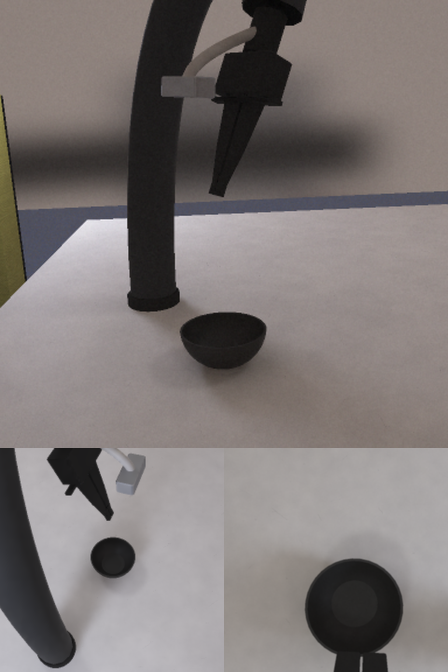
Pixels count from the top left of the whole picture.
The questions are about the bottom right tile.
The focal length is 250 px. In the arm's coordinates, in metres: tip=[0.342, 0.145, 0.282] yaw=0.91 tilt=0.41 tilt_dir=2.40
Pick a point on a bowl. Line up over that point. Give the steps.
Bowl: at (354, 606)
Going straight down, the gripper lands at: (357, 604)
Error right in the picture ≈ -0.004 m
Error up in the picture ≈ -0.003 m
Picture right, in the arm's axes = (cos(yaw), sin(yaw)) = (cos(0.91), sin(0.91)) = (0.614, 0.790)
Picture up, in the arm's axes = (-sin(yaw), cos(yaw)) = (-0.790, 0.614)
Move = error right · picture right + error up · picture up = -0.004 · (0.614, 0.790) + (-0.003) · (-0.790, 0.614) = (0.000, -0.005) m
New position = tip + move = (0.342, 0.145) + (0.000, -0.005) = (0.342, 0.140) m
Distance to move = √(0.000² + (-0.005)²) = 0.005 m
Lined up before the move (within 0.02 m)? 0.005 < 0.02, so yes
